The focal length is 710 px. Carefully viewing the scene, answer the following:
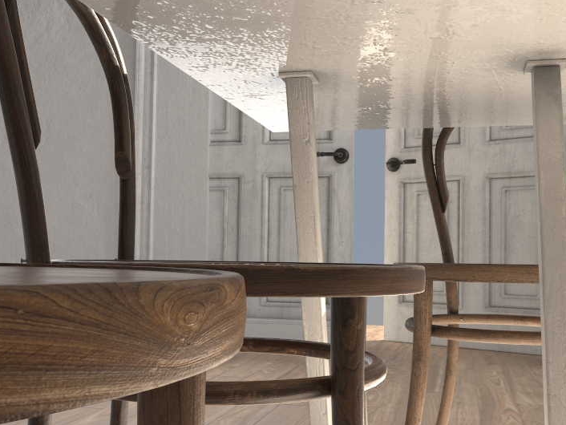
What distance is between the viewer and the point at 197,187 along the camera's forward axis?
3.84 meters

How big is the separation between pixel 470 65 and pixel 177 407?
0.86m

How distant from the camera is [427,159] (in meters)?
1.62

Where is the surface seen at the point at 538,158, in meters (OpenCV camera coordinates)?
(0.35, -0.07, 0.98)

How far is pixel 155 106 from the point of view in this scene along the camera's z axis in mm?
3926

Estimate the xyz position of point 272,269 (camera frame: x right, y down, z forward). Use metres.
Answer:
(-0.01, 0.05, 0.64)

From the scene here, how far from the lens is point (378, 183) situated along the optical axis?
45.0 meters

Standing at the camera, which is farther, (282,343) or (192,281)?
(282,343)

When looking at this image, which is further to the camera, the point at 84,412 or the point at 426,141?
the point at 84,412

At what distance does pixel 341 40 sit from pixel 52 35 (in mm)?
3545

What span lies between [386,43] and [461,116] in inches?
20.9

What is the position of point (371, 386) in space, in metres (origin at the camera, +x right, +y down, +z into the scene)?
(0.09, 0.18, 0.75)

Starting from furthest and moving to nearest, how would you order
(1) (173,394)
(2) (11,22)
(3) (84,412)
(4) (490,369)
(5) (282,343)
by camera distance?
(4) (490,369)
(3) (84,412)
(5) (282,343)
(2) (11,22)
(1) (173,394)

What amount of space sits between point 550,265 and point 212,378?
1924 millimetres

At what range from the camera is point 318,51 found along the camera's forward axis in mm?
1014

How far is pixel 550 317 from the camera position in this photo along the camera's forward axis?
89cm

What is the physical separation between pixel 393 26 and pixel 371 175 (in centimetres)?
4449

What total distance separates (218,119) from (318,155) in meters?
0.63

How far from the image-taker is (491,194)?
12.0ft

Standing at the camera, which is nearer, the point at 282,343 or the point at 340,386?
the point at 340,386

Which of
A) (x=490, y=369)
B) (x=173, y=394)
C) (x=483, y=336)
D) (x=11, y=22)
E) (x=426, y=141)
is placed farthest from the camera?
(x=490, y=369)

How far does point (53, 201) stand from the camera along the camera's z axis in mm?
4048

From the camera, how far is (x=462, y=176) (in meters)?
3.73
